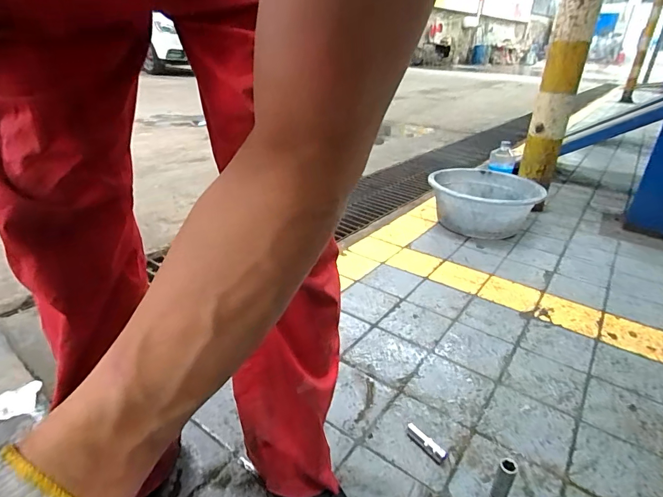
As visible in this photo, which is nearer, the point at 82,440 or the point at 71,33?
the point at 82,440

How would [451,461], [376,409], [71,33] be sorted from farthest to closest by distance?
[376,409], [451,461], [71,33]

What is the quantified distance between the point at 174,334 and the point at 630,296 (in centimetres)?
136.4

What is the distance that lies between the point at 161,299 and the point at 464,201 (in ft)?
4.53

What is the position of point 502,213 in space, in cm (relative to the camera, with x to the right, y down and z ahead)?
(62.8, -12.8, 147.1)

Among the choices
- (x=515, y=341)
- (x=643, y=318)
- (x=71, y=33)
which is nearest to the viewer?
(x=71, y=33)

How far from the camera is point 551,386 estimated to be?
0.86 meters

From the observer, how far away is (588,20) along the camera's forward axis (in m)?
1.49

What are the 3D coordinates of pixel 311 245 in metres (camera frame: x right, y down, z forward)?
(-0.012, -0.002, 0.242)

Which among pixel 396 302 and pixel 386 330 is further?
pixel 396 302

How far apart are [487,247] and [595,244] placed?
18.43 inches

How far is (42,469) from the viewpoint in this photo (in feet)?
0.63

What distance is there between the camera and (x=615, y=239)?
61.27 inches

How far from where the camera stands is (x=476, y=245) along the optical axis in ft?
4.82

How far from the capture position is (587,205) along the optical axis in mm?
1955

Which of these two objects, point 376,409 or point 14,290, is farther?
point 14,290

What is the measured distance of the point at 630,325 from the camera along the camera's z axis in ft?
3.50

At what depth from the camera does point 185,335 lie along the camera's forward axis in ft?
0.71

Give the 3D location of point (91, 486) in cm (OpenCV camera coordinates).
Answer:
(-11.9, 11.8, 19.9)

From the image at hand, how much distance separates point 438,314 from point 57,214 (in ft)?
2.97

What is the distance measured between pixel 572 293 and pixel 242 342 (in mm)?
1322

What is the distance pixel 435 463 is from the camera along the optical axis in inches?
26.90

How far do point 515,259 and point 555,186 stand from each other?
1.08 metres
